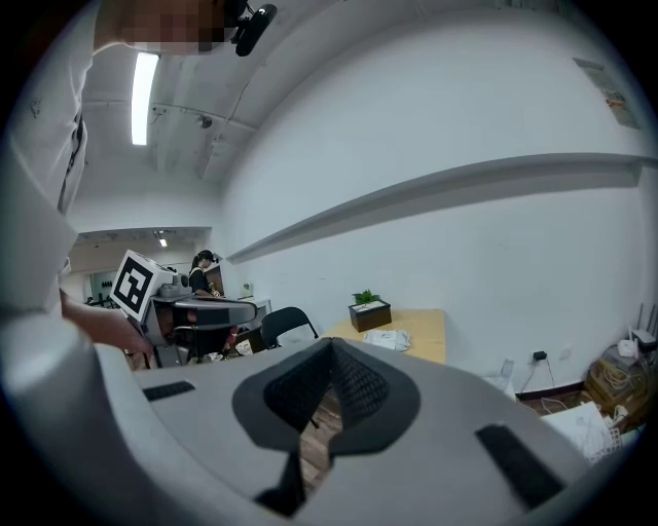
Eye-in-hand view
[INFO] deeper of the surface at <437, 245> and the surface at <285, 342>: The surface at <285, 342>.
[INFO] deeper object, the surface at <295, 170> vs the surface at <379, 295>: The surface at <295, 170>.
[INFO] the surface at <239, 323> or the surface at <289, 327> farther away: The surface at <289, 327>.
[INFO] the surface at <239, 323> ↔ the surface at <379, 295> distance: 1.00 m.
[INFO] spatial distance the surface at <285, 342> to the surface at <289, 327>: 0.91 m.
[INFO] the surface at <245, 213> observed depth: 1.91 m.
